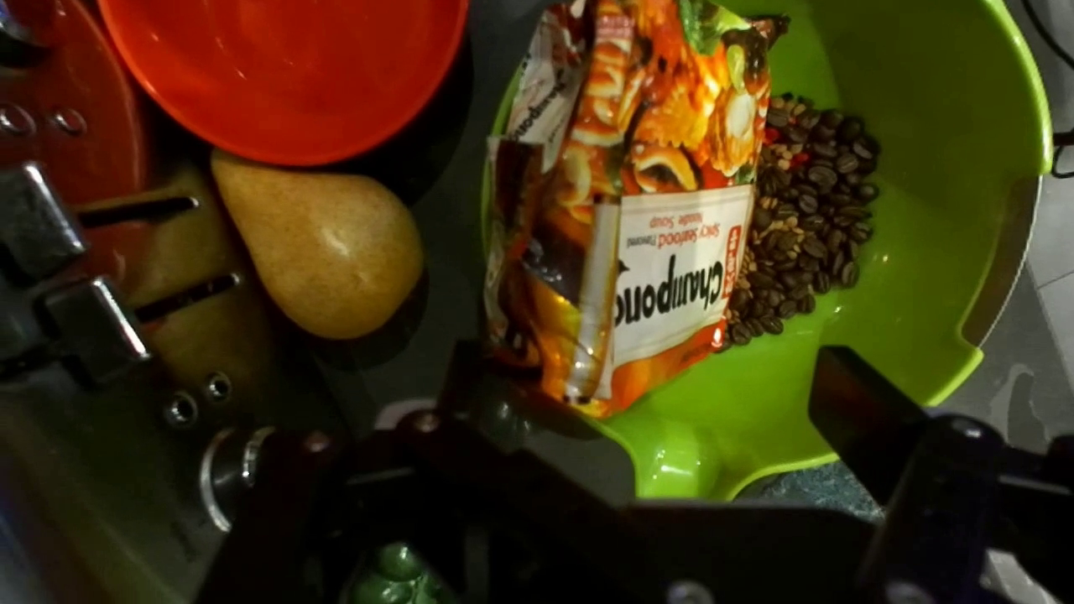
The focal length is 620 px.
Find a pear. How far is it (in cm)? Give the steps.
Pixel: (326, 243)
Edges: (242, 239), (422, 271)
Apparent span = √((422 - 242)² + (271 - 239)²) = 183 px
Real span ≈ 7.4 cm
Distance = focal length · real span / apparent span = 620 · 7.4 / 183 = 25.1 cm
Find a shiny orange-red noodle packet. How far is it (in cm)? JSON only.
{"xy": [662, 168], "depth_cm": 18.4}
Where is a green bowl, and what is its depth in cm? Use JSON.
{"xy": [940, 108], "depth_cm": 23.2}
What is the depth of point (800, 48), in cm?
25.5
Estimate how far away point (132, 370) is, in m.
0.188
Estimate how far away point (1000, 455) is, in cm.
10.8
